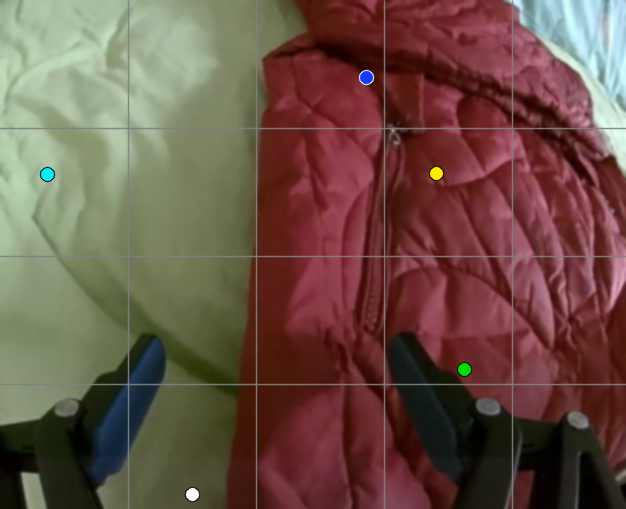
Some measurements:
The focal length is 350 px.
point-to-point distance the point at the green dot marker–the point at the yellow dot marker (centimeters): 11
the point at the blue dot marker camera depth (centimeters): 23
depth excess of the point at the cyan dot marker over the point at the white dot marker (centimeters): 4
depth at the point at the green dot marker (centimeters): 15
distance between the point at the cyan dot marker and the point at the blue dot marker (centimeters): 23
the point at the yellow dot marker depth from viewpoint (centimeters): 19
